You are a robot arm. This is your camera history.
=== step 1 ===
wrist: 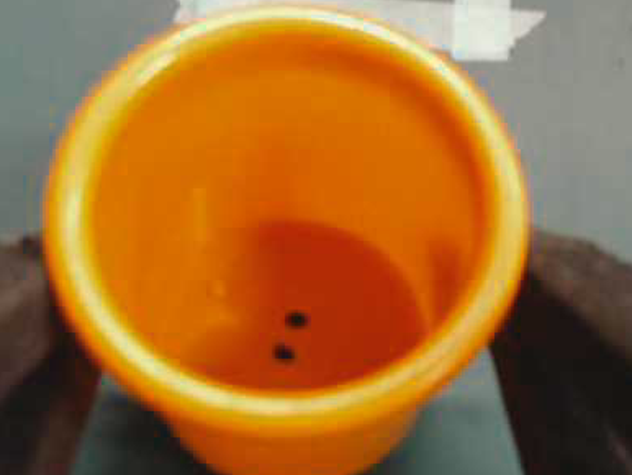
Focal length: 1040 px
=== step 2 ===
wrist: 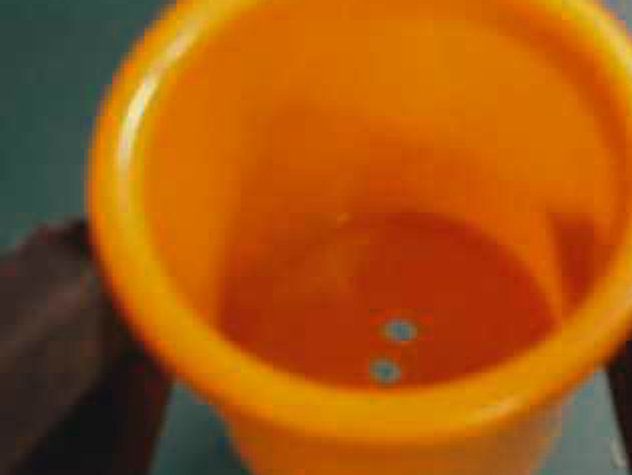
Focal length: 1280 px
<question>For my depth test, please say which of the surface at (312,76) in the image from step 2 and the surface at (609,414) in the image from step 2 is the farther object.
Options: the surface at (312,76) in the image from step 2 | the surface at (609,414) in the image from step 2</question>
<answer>the surface at (609,414) in the image from step 2</answer>
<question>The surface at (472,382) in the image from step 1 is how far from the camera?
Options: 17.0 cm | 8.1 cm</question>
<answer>17.0 cm</answer>
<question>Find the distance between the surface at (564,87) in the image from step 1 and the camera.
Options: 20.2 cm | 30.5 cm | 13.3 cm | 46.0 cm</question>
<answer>20.2 cm</answer>
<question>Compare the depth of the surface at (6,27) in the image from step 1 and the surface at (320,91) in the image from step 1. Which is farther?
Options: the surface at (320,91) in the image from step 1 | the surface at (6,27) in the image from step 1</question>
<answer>the surface at (6,27) in the image from step 1</answer>
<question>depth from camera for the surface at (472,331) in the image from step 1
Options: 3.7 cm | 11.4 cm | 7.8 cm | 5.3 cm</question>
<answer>11.4 cm</answer>
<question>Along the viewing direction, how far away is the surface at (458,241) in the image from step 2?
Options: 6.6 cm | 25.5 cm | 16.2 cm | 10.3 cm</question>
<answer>16.2 cm</answer>
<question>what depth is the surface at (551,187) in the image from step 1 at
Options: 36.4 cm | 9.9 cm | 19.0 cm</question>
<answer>19.0 cm</answer>
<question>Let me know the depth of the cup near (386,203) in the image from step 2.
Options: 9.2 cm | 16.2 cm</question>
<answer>16.2 cm</answer>
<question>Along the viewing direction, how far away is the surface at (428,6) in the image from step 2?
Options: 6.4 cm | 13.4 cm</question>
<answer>13.4 cm</answer>
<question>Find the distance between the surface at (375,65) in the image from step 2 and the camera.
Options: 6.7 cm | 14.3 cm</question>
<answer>14.3 cm</answer>
